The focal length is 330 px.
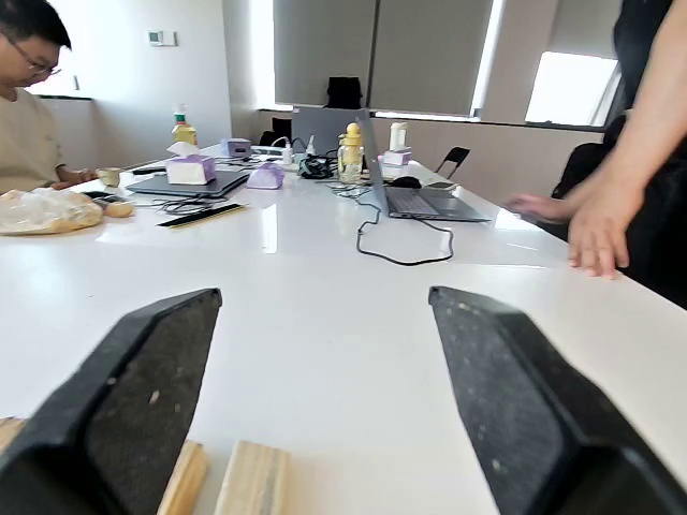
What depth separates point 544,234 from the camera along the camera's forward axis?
0.718m

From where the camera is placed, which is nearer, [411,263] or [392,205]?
[411,263]

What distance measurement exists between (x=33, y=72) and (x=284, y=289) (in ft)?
3.430

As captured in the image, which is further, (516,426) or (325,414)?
(325,414)

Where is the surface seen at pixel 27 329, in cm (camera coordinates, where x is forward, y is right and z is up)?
(31.2, -29.6, -5.1)

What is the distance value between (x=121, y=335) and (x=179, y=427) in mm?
27

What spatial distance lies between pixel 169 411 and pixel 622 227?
26.32 inches

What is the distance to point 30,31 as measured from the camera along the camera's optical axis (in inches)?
32.08

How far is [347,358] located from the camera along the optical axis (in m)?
0.306

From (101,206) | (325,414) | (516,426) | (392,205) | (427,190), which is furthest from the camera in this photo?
(427,190)

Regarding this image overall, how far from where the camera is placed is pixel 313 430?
0.234 m

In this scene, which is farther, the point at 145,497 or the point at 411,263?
the point at 411,263

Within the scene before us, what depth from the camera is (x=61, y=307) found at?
34.9 cm

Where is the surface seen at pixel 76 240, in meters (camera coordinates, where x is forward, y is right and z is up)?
(0.512, -0.403, 0.057)

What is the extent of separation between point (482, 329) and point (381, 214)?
2.378 ft

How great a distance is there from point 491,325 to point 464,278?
0.441 meters

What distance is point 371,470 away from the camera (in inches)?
8.32

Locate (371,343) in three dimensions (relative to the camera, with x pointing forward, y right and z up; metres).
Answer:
(0.329, 0.038, -0.068)

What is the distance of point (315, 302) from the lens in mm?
393

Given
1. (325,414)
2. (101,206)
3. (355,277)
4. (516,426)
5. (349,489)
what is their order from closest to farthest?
(516,426) → (349,489) → (325,414) → (355,277) → (101,206)

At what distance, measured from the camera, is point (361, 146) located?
103.2 cm

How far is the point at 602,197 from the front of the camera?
0.533 meters
